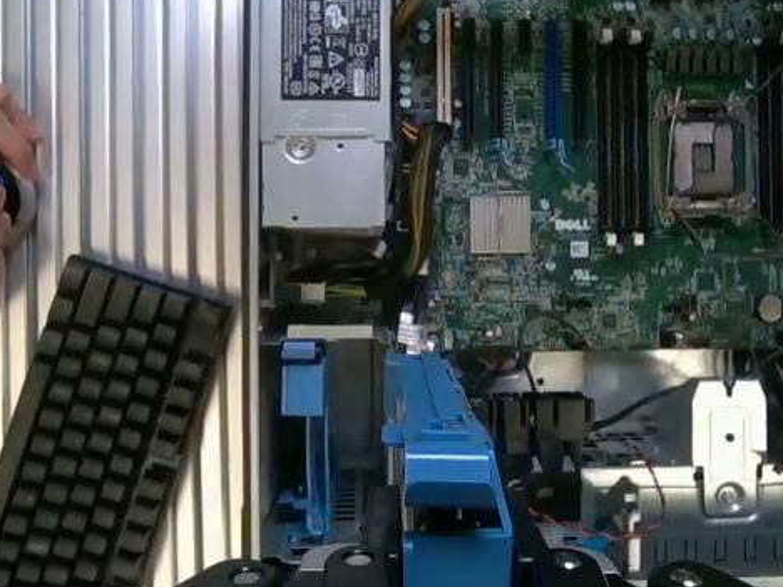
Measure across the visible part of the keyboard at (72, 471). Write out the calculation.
Actual size ~ 11.7 cm
Edges: (4, 448), (165, 503)
Size in pixels = sqrt((165 - 4)**2 + (503 - 448)**2) = 170 px
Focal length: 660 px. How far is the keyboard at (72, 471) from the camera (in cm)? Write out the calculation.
Distance from the camera = focal length * actual size / size in pixels = 660 * 11.7 / 170 = 45.4 cm
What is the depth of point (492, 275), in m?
0.480
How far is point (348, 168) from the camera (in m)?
0.334
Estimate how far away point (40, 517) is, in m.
0.449
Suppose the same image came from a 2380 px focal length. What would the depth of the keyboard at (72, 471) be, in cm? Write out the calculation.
Distance from the camera = focal length * actual size / size in pixels = 2380 * 11.7 / 170 = 163.8 cm
